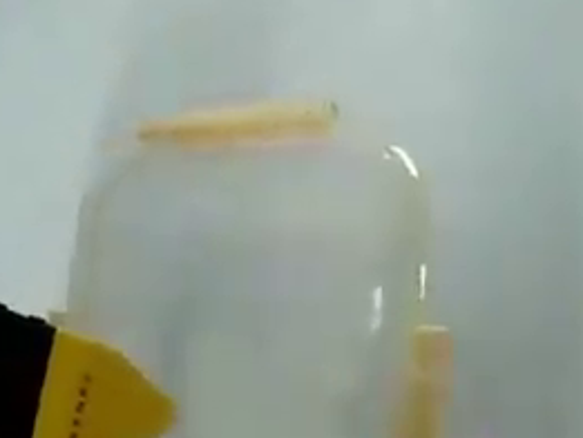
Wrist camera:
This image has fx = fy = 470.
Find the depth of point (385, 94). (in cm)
20.1 centimeters
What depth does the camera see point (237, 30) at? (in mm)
233 millimeters
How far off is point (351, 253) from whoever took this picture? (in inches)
7.3 inches
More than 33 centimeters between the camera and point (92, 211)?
no
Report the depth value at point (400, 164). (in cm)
19.1 centimeters
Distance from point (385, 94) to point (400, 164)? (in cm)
3.4 centimeters
